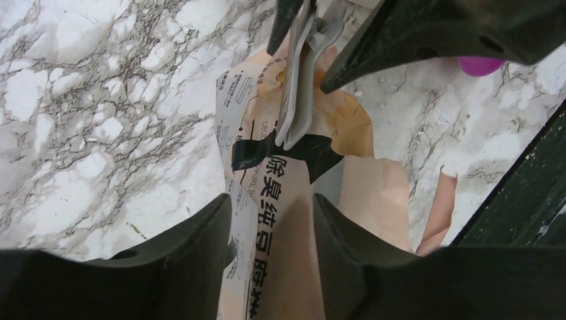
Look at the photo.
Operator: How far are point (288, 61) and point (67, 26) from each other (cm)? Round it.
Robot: 28 cm.
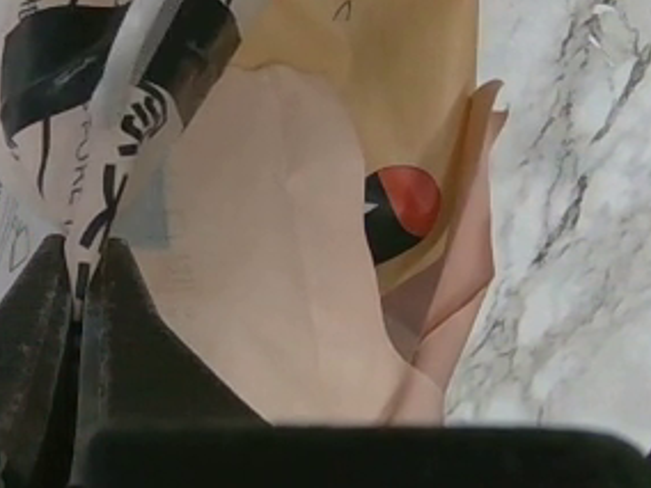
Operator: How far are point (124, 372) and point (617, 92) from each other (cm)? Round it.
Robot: 25 cm.
